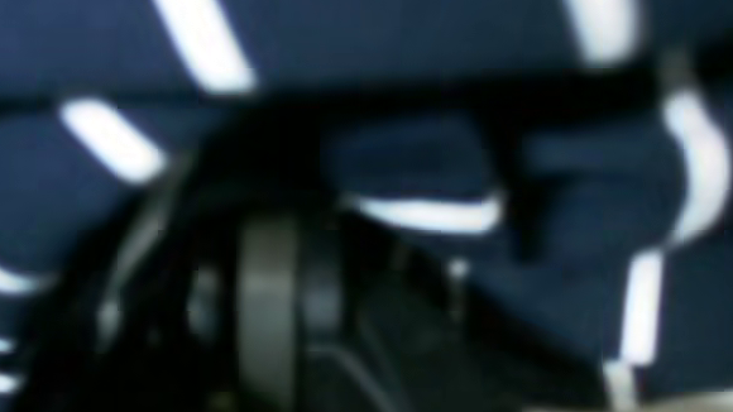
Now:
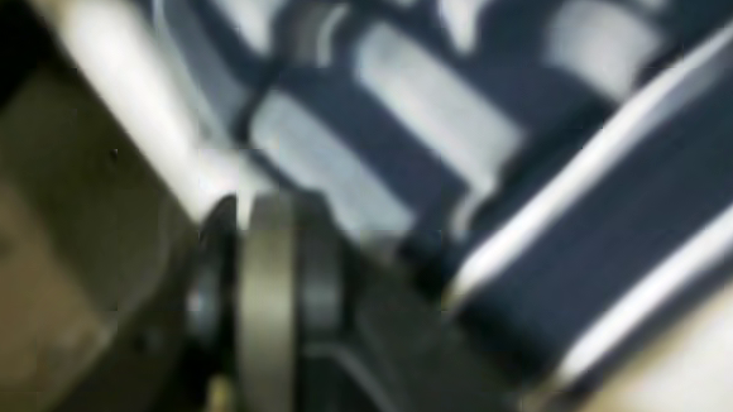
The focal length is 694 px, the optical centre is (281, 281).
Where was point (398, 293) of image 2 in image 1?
on the gripper
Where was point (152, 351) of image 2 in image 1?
on the gripper
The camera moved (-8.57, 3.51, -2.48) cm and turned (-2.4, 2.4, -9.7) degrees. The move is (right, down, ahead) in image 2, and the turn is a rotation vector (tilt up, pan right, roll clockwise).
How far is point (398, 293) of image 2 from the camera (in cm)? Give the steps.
Match in image 1: it moves with the camera, so can't triangulate
Estimated depth ≈ 9.4 cm
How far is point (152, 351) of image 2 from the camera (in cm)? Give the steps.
Match in image 1: it moves with the camera, so can't triangulate
Estimated depth ≈ 8.3 cm
